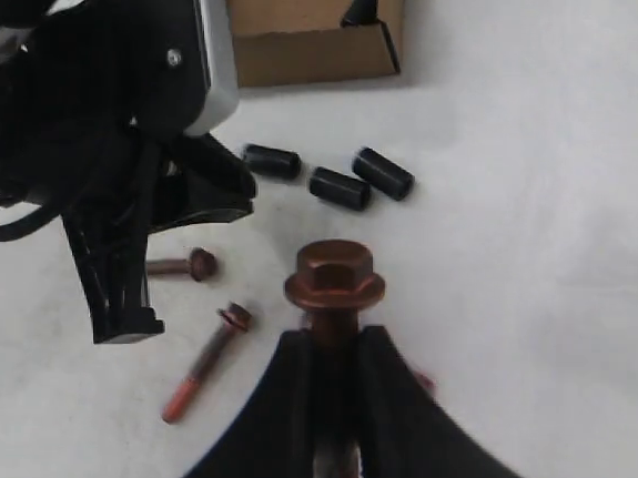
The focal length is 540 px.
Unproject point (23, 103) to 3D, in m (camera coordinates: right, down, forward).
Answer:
(-0.098, -0.045, 0.180)

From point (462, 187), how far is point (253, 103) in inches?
6.01

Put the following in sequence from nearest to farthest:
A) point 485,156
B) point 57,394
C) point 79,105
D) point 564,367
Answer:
point 79,105
point 564,367
point 485,156
point 57,394

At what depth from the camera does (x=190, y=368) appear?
1.070 feet

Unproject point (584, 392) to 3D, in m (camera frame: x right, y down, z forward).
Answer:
(0.124, 0.071, 0.257)

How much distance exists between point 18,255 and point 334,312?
361 millimetres

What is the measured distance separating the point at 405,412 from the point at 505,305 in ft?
0.697

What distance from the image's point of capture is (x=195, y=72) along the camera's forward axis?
0.168 metres

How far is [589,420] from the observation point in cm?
25.3

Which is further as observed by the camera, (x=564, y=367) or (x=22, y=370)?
(x=22, y=370)

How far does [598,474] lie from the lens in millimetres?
247

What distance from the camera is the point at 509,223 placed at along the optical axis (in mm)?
289

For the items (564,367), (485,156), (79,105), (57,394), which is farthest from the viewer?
(57,394)

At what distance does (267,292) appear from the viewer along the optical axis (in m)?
0.324

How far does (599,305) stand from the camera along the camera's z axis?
265mm

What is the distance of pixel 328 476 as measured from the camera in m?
0.109

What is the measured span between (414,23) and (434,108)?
0.208 ft

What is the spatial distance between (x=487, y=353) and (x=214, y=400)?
15.3cm

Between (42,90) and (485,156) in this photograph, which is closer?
(42,90)

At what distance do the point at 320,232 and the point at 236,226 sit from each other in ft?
0.183

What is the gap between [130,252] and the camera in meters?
0.197

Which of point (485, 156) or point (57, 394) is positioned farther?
point (57, 394)

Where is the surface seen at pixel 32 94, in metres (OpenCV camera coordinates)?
(-0.095, -0.048, 0.180)
